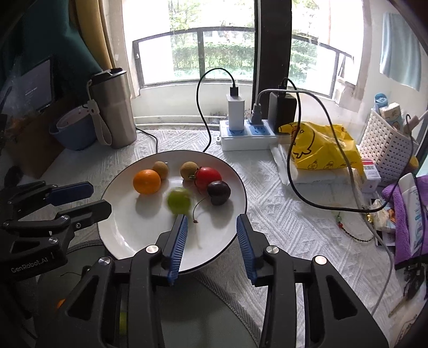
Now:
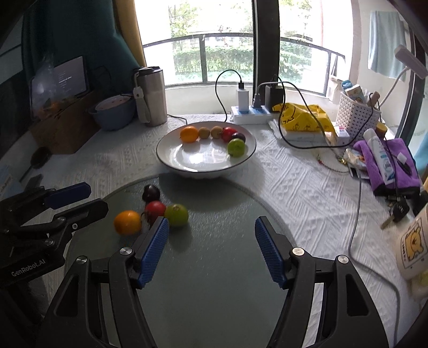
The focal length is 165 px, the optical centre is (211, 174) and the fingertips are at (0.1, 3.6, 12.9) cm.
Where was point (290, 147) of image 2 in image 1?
[301, 201]
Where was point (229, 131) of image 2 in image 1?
[206, 176]
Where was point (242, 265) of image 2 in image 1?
out of view
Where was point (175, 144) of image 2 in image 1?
[128, 193]
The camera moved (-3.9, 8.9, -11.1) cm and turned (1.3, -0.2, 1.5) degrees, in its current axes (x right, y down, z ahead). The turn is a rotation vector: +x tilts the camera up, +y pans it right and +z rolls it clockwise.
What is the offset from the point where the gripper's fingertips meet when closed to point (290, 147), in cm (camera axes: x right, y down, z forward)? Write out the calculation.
In image 1: (301, 201)
Lens distortion: too large to triangulate
Depth ≈ 30.7 cm
Right of the camera ≈ 16.2 cm
Down from the camera ≈ -5.6 cm
From the fingertips = (right, down, depth) - fingertips = (16.2, -5.6, 30.7) - (0.1, 3.6, 12.9) = (16.1, -9.2, 17.8) cm
Between the fingers? no
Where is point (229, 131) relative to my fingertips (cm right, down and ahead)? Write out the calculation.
In image 1: (206, 176)
Lens distortion: small
Without the rotation = (206, 176) rotated by (-1.3, 0.2, -1.5) degrees = (207, 180)
Shift in y = 180 - 131 = 49 px
Pixels from centre = 180 - 174 = 6 px
Depth = (focal length · move down - pixels from centre · move ahead) / shift = (165 · 8.9 - 6 · (-11.1)) / 49 = (1468.5 - (-66.6)) / 49 = 1535.1 / 49 = 31.3 cm
Right of the camera ≈ 3.4 cm
Down from the camera ≈ -8.4 cm
From the fingertips = (right, down, depth) - fingertips = (3.4, -8.4, 31.3) - (0.1, 3.6, 12.9) = (3.3, -12.0, 18.4) cm
Between the fingers? no
